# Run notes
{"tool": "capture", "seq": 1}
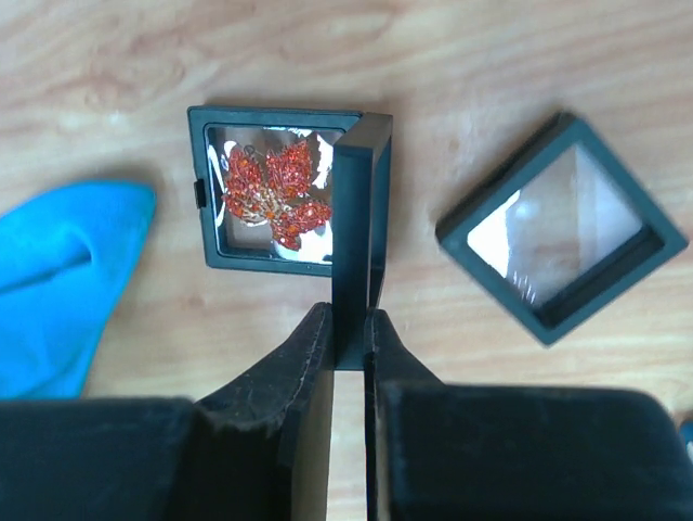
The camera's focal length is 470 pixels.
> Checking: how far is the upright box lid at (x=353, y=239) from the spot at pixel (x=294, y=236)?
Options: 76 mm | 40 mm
76 mm
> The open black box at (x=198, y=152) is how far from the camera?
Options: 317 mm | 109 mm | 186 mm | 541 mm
186 mm
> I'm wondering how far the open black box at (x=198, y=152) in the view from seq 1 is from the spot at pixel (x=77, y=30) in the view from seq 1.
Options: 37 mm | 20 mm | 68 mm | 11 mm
68 mm
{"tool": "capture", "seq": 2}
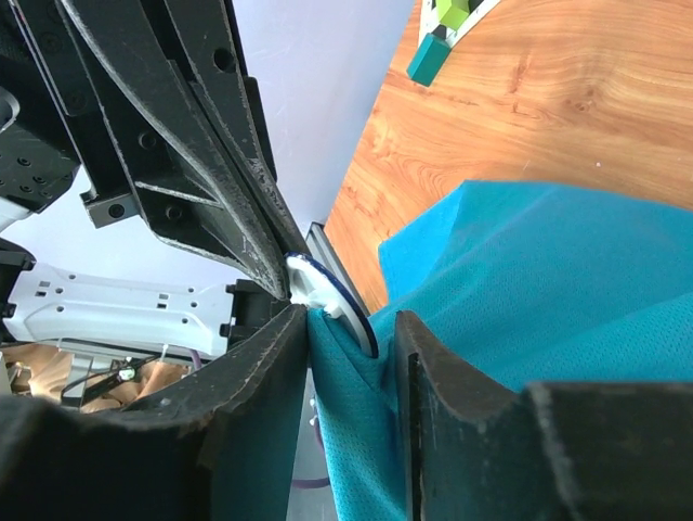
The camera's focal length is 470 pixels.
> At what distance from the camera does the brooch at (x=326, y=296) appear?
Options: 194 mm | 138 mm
138 mm
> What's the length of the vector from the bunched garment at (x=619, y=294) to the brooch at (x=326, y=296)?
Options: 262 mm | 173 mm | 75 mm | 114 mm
173 mm
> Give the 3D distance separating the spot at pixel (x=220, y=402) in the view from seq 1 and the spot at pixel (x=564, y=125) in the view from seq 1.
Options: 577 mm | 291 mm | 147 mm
147 mm
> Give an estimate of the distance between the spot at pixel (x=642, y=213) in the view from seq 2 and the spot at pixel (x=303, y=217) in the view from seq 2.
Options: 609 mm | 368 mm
609 mm
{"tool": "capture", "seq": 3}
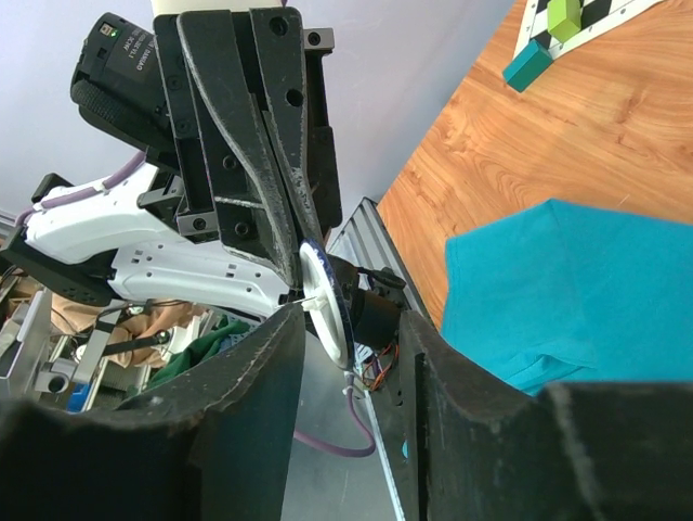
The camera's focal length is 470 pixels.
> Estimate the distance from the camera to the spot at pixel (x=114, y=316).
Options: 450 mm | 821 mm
821 mm
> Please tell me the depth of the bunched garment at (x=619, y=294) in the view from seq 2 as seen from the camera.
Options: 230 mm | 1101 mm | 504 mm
230 mm
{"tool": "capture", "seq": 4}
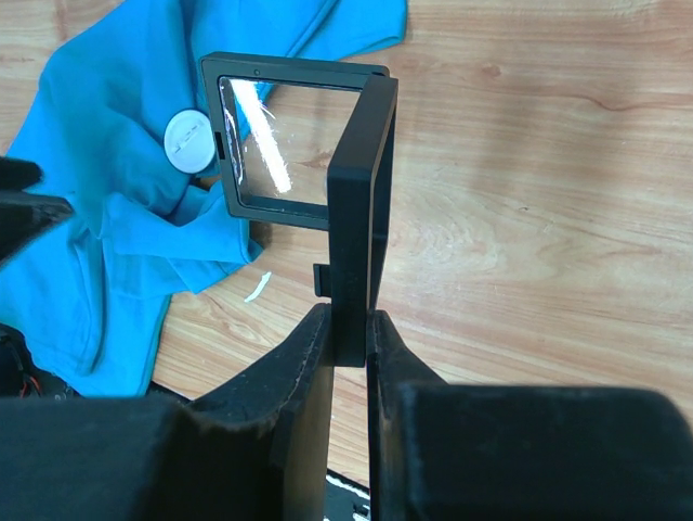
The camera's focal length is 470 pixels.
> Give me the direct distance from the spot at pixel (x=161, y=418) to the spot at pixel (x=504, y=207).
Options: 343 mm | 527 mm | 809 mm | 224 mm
224 mm
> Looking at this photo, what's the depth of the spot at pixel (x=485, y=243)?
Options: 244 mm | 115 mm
244 mm
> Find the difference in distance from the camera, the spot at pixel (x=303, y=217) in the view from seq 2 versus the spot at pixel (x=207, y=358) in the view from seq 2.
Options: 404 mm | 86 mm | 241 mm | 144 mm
241 mm
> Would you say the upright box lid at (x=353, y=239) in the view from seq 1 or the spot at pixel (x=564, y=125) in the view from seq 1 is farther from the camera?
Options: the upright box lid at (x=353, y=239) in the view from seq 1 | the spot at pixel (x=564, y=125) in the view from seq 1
the spot at pixel (x=564, y=125) in the view from seq 1
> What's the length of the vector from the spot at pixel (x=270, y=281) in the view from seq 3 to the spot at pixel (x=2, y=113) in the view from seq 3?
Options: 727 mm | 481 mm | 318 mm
481 mm
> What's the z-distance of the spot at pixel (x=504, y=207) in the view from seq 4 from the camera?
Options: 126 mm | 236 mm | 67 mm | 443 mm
236 mm
